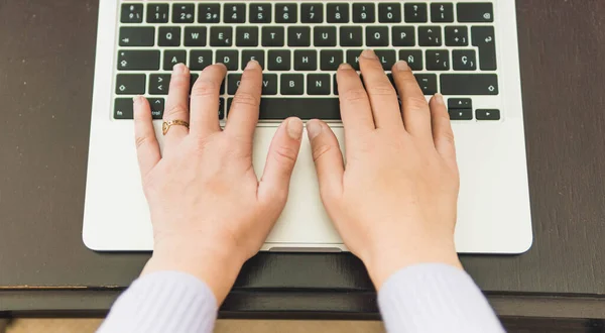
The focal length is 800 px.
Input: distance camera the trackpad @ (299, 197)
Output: approx. 55.9 cm
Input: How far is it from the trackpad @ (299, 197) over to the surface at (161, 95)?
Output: approx. 12.6 cm
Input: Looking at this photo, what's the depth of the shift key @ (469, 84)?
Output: approx. 57.7 cm
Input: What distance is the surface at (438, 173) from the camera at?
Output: approx. 55.6 cm
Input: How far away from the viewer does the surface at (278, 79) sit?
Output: approx. 58.1 cm
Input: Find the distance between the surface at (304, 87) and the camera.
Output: approx. 57.8 cm
